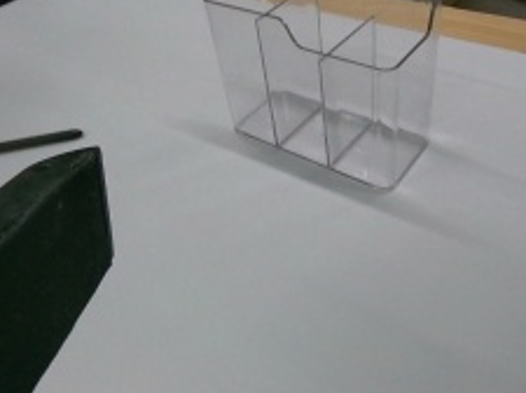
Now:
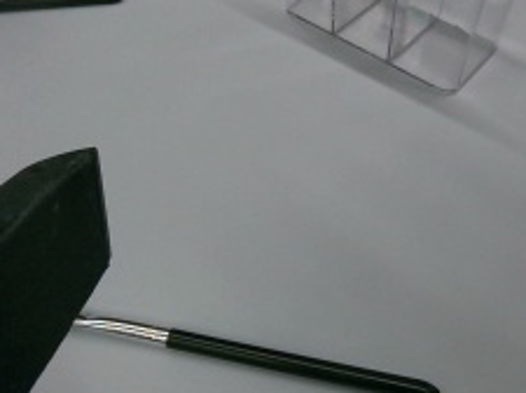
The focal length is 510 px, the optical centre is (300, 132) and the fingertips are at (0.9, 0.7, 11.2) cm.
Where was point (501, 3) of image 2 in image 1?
[420, 104]
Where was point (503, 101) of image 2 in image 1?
[439, 192]
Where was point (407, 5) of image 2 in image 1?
[344, 112]
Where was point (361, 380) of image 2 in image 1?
out of view
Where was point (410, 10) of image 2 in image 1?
[345, 116]
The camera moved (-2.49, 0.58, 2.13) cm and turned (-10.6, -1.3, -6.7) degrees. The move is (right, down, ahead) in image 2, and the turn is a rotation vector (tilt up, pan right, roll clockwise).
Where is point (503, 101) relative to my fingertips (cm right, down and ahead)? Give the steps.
Same point in image 1: (439, 192)
Lens distortion: small
With the camera's turn undone = (439, 192) rotated by (10.6, 1.3, 6.7) degrees = (448, 114)
Parallax in x = 448 - 503 = -55 px
Pixels from centre = 448 - 300 = 148 px
Depth = (focal length × move right - pixels from centre × move ahead) / parallax = (510 × (-2.49) - 148 × 2.13) / (-55) = (-1269.9 - 315.24) / (-55) = -1585.14 / (-55) = 28.8 cm
Right of the camera = (x - centre x) × depth / focal length = (503 - 300) × 28.8 / 510 = 11.5 cm
Down from the camera = (y - centre y) × depth / focal length = (101 - 132) × 28.8 / 510 = -1.8 cm
Offset = (right, down, depth) - fingertips = (11.5, -1.8, 28.8) - (0.9, 0.7, 11.2) = (10.6, -2.5, 17.6) cm
Would closing now pinch that exact spot? no
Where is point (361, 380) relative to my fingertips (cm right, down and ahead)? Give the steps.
Same point in image 1: out of view, so can't triangulate
Depth by eye ≈ 18.5 cm
Right of the camera = (x - centre x) × depth / focal length = (361 - 300) × 18.5 / 510 = 2.2 cm
Down from the camera = (y - centre y) × depth / focal length = (380 - 132) × 18.5 / 510 = 9.0 cm
Offset = (right, down, depth) - fingertips = (2.2, 9.0, 18.5) - (0.9, 0.7, 11.2) = (1.3, 8.3, 7.3) cm
Would closing now pinch that exact spot? no
